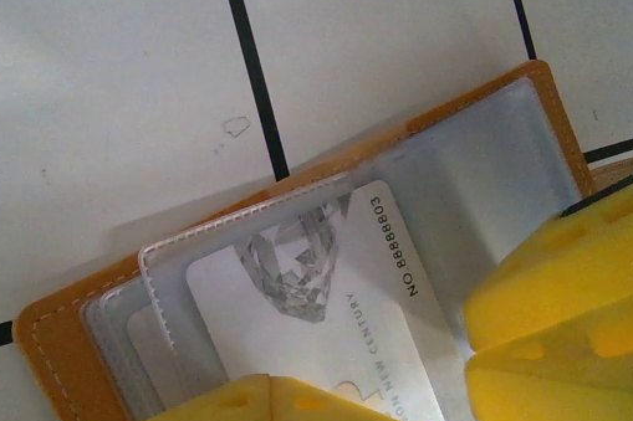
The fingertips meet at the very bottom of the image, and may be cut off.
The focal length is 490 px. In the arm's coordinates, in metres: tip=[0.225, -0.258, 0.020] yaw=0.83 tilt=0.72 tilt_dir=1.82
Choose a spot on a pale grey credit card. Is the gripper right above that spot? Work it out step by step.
Pale grey credit card: pixel (335, 297)
Where the gripper would land: (237, 389)
Gap right in the image ≈ 0.017 m
Gap up in the image ≈ 0.020 m
Image right, in the arm's axes = (cos(yaw), sin(yaw)) = (cos(0.83), sin(0.83)) = (0.675, 0.738)
Image up, in the arm's axes = (-sin(yaw), cos(yaw)) = (-0.738, 0.675)
Move = gap right × image right + gap up × image up = 0.017 × (0.675, 0.738) + 0.020 × (-0.738, 0.675) = (-0.003, 0.026) m
New position = tip + move = (0.225, -0.258) + (-0.003, 0.026) = (0.222, -0.232) m
Distance to move = √((-0.003)² + 0.026²) = 0.026 m
Lined up (within 0.02 m)? 0.026 ≥ 0.02, so no
